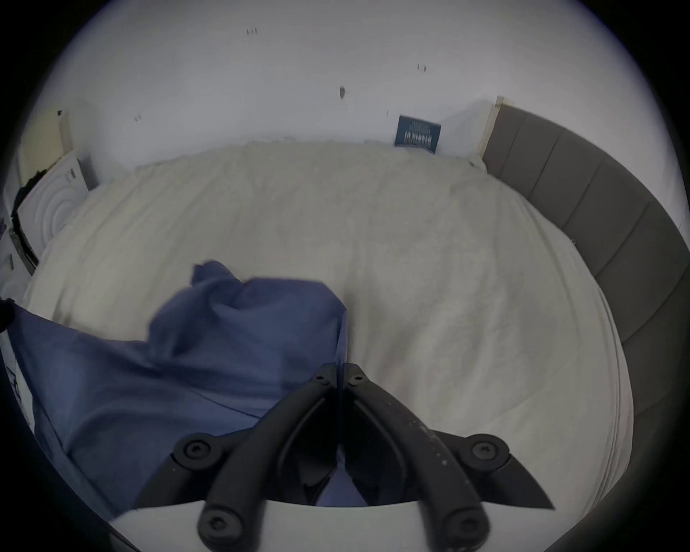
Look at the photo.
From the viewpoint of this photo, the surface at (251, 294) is 17.7 cm away.
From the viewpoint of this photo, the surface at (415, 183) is 37.8 cm away.
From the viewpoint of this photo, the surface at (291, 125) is 61.7 cm away.
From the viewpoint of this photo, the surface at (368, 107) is 57.7 cm away.
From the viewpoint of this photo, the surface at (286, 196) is 30.3 cm away.
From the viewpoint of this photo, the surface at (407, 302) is 19.6 cm away.
